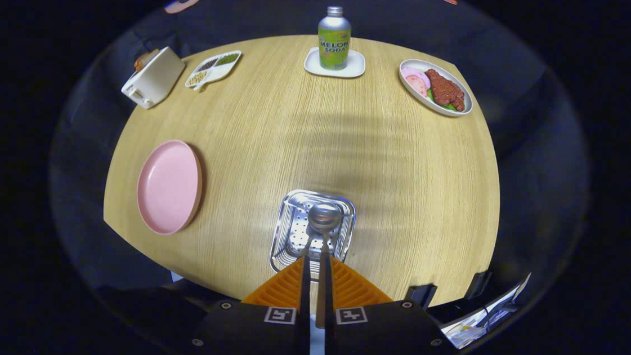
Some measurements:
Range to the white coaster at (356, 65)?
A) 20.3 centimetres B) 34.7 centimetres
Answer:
B
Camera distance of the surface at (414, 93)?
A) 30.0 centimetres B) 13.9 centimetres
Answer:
A
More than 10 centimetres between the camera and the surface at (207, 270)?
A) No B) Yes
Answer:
B
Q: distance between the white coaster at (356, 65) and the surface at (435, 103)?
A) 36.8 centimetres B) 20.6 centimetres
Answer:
B
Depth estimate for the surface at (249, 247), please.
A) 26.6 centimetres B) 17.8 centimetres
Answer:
A
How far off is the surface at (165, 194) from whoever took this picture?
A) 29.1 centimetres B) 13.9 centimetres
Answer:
A
